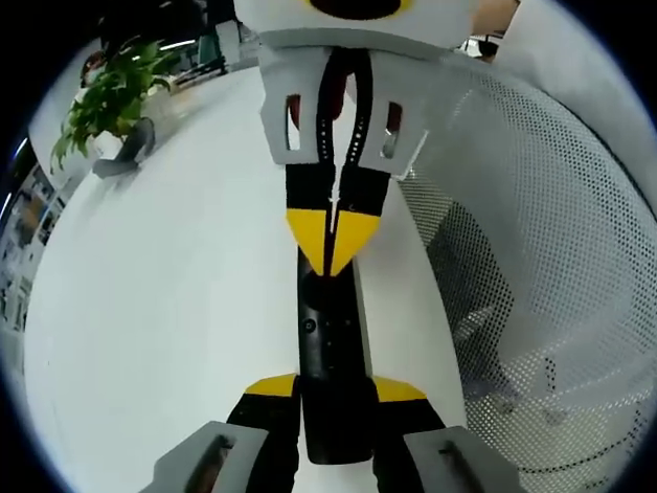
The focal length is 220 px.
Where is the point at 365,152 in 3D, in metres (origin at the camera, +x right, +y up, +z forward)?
(0.016, 0.042, 0.091)

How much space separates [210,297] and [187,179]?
19.2cm

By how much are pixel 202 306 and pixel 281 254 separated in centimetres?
7.7

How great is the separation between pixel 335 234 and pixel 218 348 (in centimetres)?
11.3

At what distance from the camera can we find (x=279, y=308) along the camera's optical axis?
0.147 meters

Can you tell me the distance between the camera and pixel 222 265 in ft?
0.556

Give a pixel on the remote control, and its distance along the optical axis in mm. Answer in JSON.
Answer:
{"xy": [329, 353], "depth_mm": 108}

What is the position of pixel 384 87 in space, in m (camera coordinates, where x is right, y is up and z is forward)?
(0.022, 0.067, 0.073)

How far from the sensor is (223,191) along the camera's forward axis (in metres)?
0.224

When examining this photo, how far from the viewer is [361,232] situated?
11.1cm

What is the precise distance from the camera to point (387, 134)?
8.8cm

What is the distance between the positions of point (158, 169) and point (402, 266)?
1.343ft

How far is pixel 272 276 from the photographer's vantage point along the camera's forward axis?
162 mm

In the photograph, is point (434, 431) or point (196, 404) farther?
point (196, 404)

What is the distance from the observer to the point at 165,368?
0.119m

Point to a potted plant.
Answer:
[112, 102]

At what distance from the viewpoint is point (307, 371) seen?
0.104 metres

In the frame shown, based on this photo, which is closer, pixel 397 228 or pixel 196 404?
pixel 196 404

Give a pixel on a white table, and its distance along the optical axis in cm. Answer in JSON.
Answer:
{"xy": [170, 311], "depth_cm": 14.7}

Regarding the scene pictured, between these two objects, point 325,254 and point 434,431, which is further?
point 325,254
